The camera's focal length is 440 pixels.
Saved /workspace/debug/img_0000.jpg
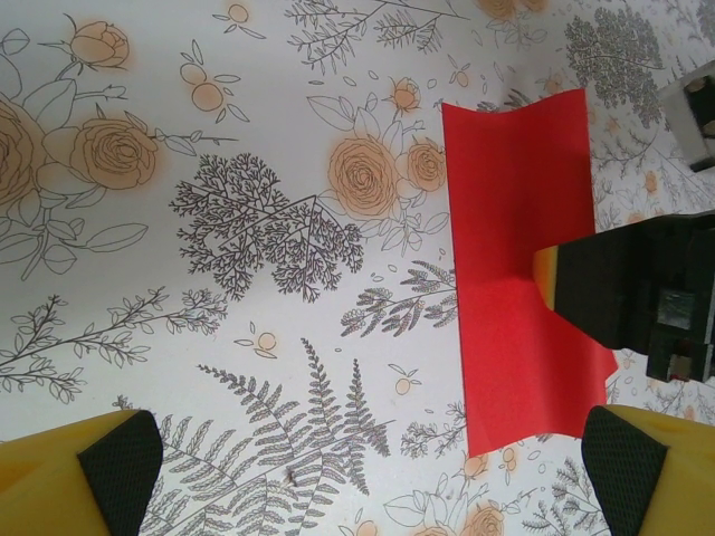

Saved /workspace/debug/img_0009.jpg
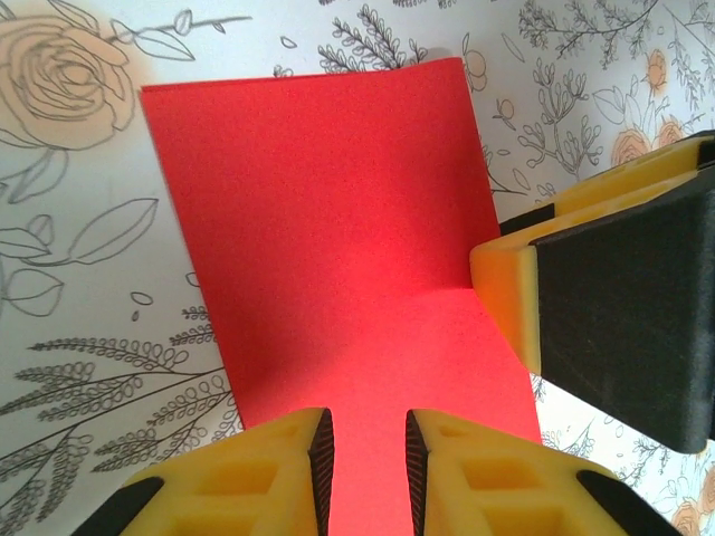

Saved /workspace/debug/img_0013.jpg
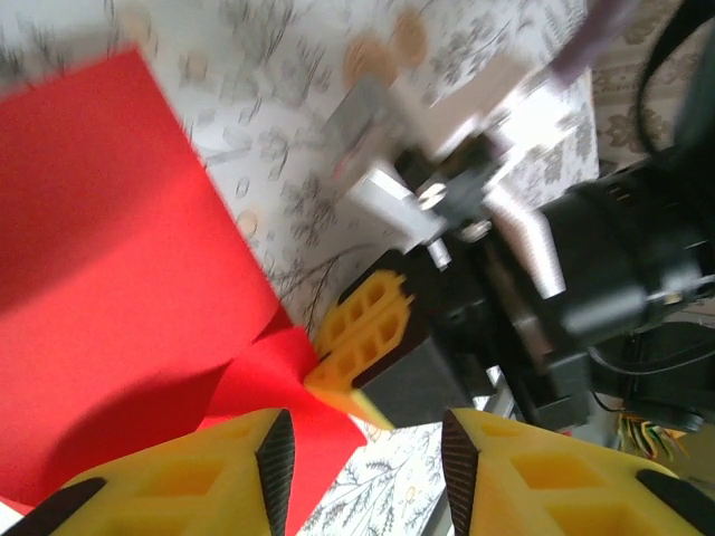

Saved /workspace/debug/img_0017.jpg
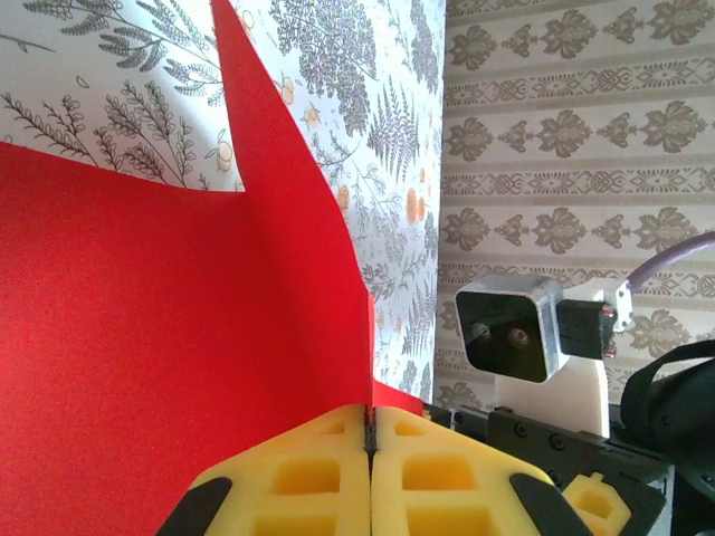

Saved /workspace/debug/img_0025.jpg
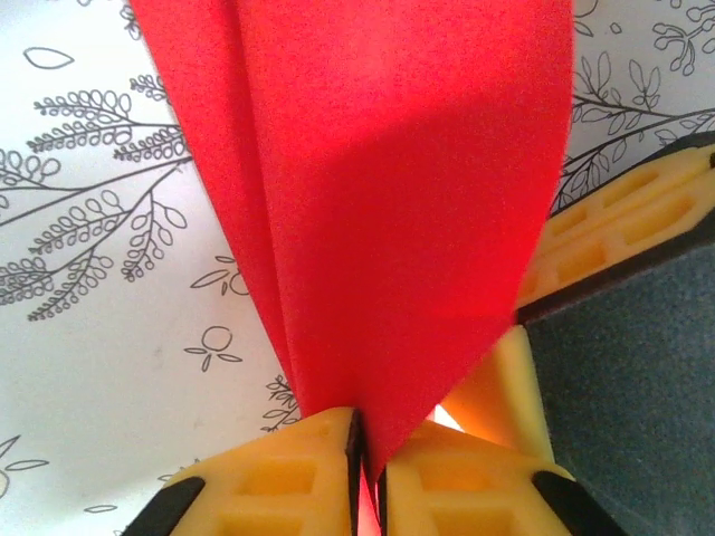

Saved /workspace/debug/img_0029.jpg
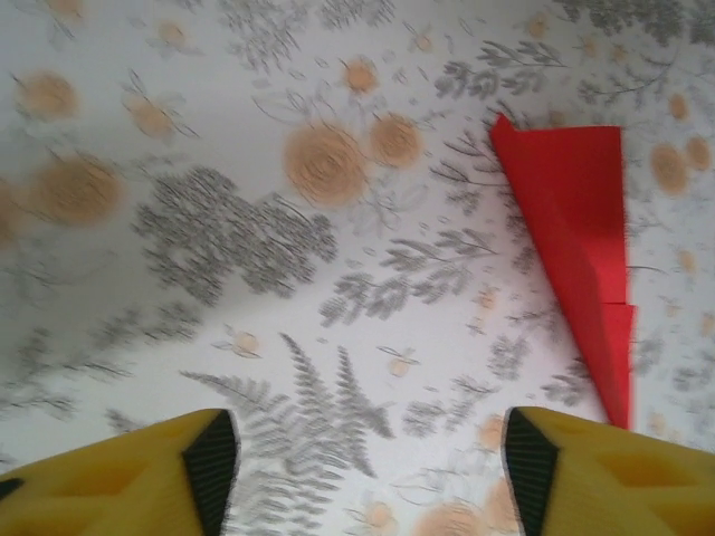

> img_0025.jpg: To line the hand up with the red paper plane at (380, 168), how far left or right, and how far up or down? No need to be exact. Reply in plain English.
0 cm right and 5 cm up in the end effector's frame.
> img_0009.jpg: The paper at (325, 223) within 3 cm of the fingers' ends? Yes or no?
No.
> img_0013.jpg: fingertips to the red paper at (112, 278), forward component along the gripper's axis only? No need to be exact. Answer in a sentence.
It's 4 cm.
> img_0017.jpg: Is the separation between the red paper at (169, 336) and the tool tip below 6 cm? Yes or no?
No.
